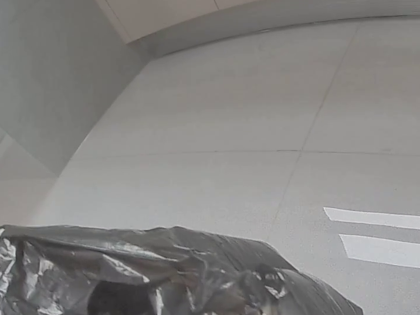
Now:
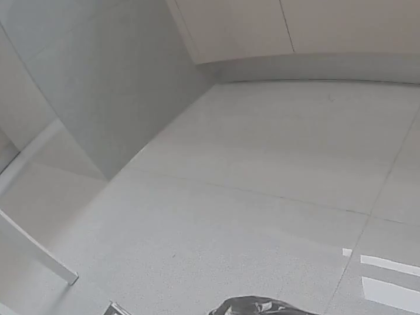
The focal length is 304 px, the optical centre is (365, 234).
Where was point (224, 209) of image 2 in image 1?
[162, 175]
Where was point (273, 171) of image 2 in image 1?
[206, 128]
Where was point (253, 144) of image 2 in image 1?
[187, 107]
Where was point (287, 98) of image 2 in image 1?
[219, 57]
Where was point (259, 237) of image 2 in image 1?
[195, 194]
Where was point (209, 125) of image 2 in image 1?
[146, 100]
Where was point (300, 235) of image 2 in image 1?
[233, 184]
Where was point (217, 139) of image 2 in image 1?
[153, 111]
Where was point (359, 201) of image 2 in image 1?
[291, 139]
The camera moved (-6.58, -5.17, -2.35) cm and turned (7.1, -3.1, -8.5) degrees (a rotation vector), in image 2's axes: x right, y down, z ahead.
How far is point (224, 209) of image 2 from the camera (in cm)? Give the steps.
In image 1: (162, 175)
Lens distortion: too large to triangulate
Depth by eye ≈ 56.4 cm
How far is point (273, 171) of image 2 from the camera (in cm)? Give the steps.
In image 1: (206, 128)
Lens distortion: too large to triangulate
Depth by eye ≈ 61.2 cm
